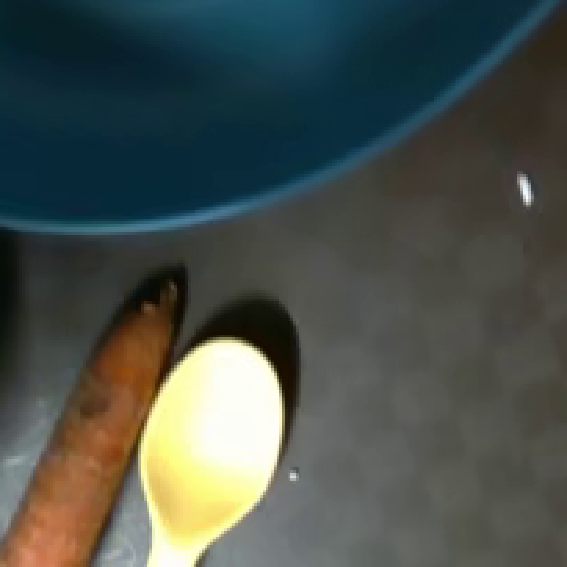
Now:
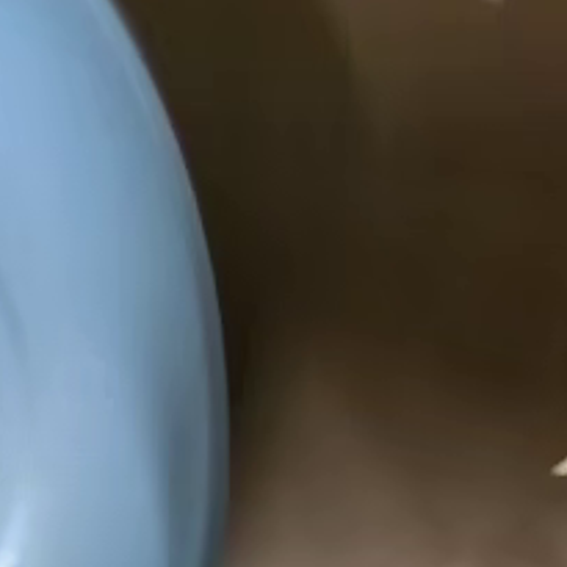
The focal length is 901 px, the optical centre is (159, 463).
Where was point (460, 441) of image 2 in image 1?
out of view
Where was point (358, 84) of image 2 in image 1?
out of view
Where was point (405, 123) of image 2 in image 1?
out of view
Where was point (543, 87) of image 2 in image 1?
out of view
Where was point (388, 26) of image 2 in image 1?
out of view
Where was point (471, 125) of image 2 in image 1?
out of view
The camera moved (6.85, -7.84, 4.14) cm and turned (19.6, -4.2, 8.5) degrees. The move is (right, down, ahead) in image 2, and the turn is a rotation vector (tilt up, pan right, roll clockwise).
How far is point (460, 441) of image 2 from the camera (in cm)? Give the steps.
Same point in image 1: out of view, so can't triangulate
Estimated depth ≈ 14.6 cm
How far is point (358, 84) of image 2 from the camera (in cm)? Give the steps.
Same point in image 1: out of view, so can't triangulate
Estimated depth ≈ 14.6 cm
